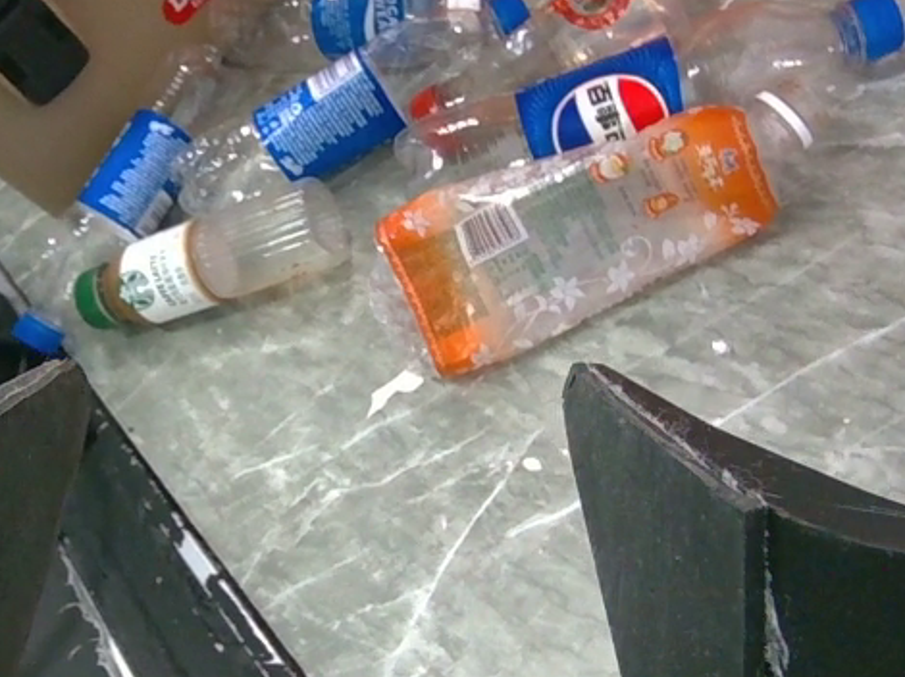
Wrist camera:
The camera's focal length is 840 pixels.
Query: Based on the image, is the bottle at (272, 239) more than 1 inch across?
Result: yes
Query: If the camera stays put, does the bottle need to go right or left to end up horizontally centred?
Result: right
